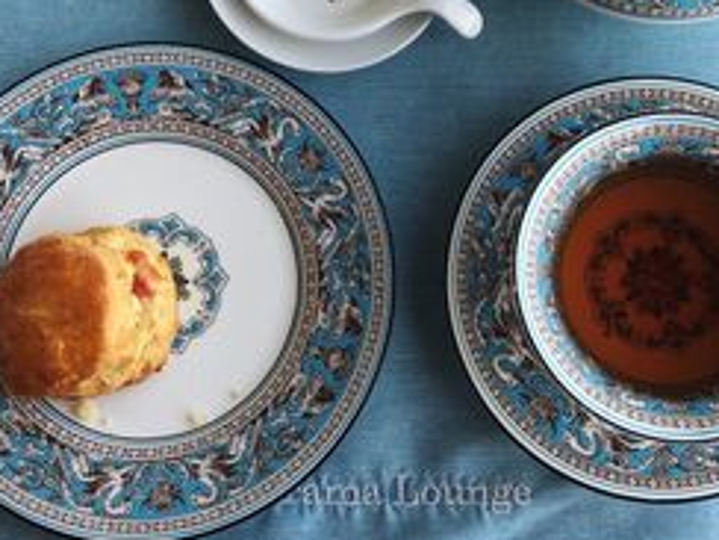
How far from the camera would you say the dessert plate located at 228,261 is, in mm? 580 mm
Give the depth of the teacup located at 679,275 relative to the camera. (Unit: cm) 57.0 cm
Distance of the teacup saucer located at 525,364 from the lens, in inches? 21.6 in
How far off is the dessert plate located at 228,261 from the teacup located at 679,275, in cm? 14.7 cm
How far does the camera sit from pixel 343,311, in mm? 573 mm
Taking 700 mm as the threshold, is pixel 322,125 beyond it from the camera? No
